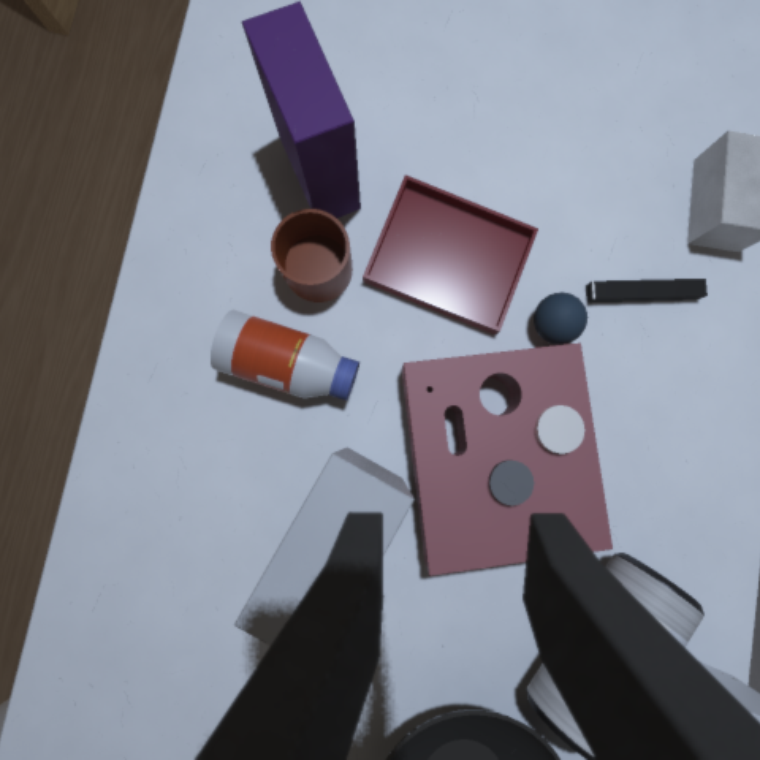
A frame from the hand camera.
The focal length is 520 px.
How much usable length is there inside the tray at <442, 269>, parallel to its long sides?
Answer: Roughly 108 mm.
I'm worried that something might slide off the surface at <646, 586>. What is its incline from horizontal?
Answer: Roughly 38°.
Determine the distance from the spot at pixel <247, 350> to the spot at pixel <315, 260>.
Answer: Roughly 94 mm.
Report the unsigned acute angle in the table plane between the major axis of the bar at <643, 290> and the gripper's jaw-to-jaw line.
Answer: Roughly 3°.
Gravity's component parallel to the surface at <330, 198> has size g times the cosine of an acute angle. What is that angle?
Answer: Roughly 0°.
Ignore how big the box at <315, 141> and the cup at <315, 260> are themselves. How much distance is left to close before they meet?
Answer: Roughly 8 mm.
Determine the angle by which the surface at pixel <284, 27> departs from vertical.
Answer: Roughly 90°.
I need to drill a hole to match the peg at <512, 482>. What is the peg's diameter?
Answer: Roughly 31 mm.
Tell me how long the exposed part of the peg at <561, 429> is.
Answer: Roughly 7 mm.
